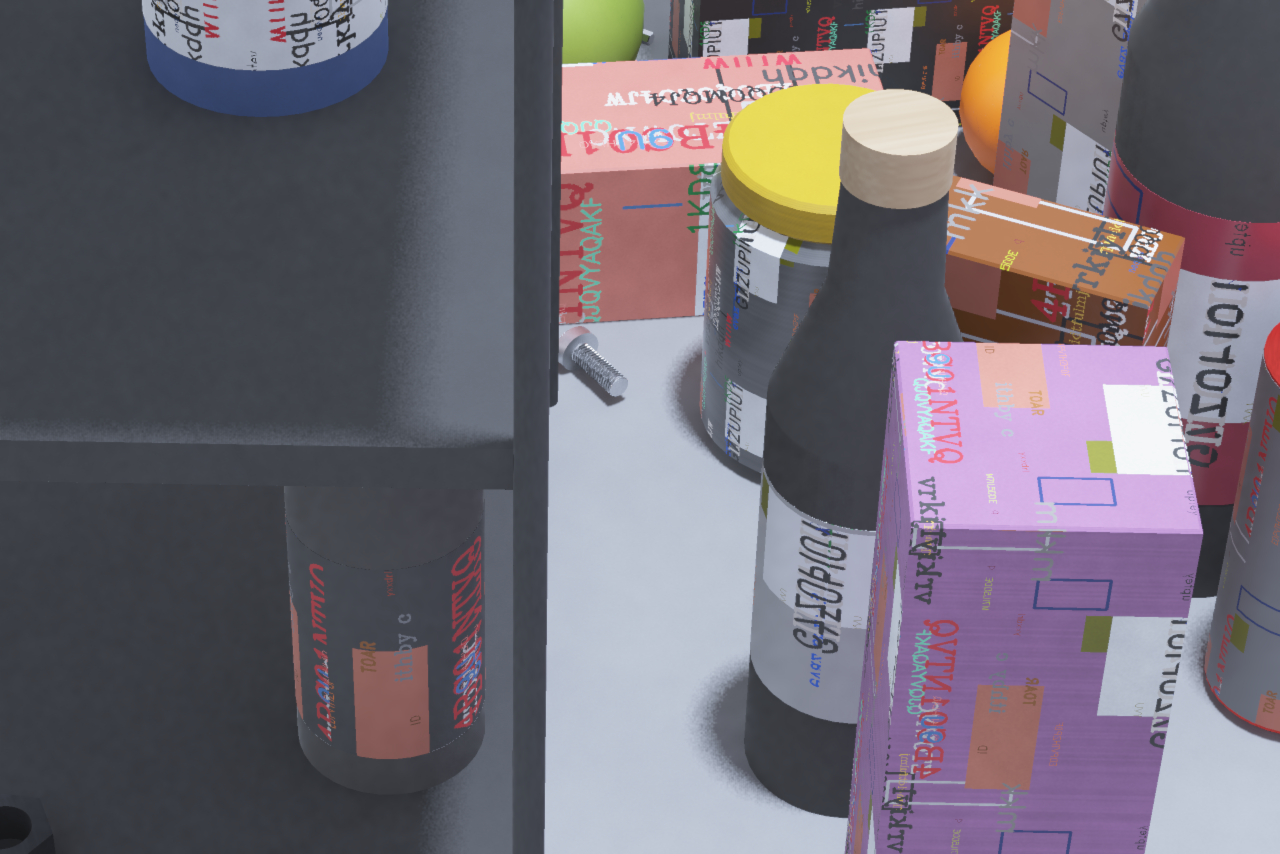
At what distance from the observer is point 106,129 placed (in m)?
0.875

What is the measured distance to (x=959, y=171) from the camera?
123.4cm

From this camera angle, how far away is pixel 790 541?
0.920 metres

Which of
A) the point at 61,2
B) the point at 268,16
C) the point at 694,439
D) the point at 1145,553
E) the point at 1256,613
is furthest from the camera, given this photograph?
the point at 694,439

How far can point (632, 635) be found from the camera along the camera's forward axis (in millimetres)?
1037

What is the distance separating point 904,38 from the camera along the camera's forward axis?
122.5cm

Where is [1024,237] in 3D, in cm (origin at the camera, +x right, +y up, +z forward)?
(10.9, 5.4, 93.1)

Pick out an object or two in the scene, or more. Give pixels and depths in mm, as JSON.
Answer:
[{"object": "bottle", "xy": [842, 444], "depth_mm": 890}]

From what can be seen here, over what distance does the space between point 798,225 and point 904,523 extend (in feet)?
0.865

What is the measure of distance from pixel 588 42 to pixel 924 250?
1.202ft

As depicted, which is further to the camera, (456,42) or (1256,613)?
(1256,613)

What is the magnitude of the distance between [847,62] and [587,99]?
0.315 feet

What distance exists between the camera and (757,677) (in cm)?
96.8

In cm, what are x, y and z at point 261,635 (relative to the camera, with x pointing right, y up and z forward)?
(-11.7, -6.4, 101.4)

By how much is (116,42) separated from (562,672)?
0.813 ft

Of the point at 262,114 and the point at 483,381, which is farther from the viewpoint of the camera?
the point at 262,114

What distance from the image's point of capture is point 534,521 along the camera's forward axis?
78.8 cm

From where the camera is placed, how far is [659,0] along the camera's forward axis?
1319 millimetres
